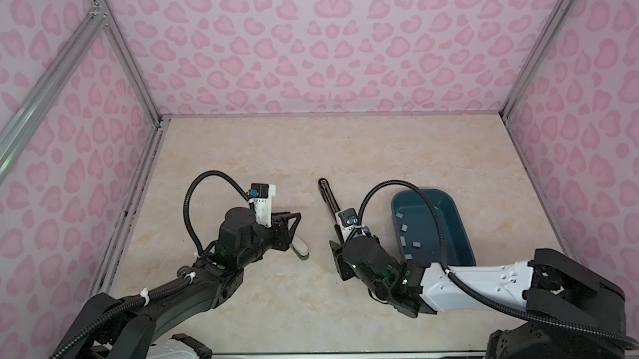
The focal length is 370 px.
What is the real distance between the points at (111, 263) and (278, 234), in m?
0.50
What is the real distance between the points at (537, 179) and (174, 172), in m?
1.09
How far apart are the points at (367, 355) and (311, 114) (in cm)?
73.4
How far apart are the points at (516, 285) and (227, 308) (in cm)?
61.9
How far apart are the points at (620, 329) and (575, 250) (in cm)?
62.5
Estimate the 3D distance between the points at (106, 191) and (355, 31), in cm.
82.3
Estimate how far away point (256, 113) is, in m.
1.26
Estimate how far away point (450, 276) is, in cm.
56.2
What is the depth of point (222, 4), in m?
0.97
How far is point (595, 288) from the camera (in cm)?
46.3
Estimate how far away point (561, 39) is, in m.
1.00
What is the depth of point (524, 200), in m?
1.03
